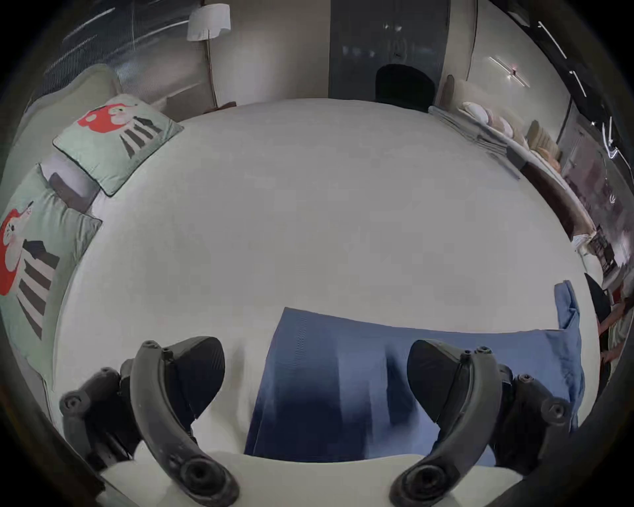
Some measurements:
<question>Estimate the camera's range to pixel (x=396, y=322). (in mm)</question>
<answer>144 mm</answer>
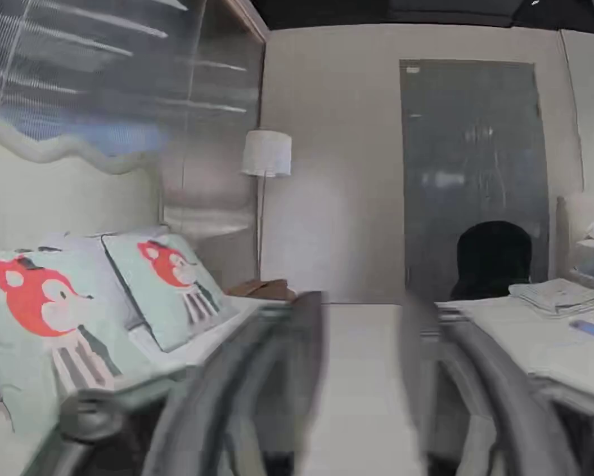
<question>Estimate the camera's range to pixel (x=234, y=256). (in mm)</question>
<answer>2593 mm</answer>
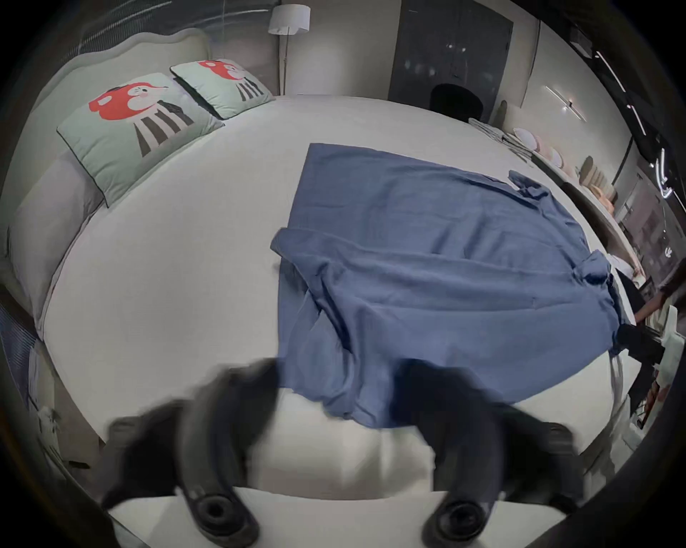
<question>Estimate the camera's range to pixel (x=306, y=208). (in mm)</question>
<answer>205 mm</answer>
